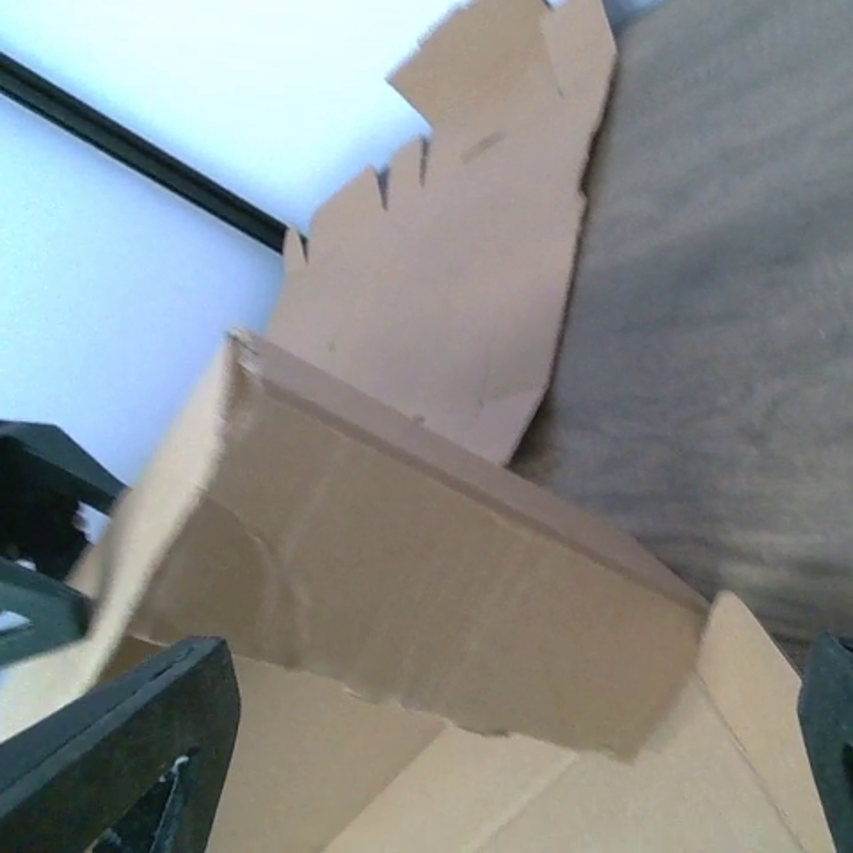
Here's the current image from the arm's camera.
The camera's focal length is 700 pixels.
how much do we shift the wrist sideways to center the fingers on the flat sheets at x=461, y=286
(in centimeters) Digits only. Count right as positive.

-4.2

How far does the arm still need to advance before the fingertips are even with the flat sheets at x=461, y=286, in centimeters? Digits only.

42.9

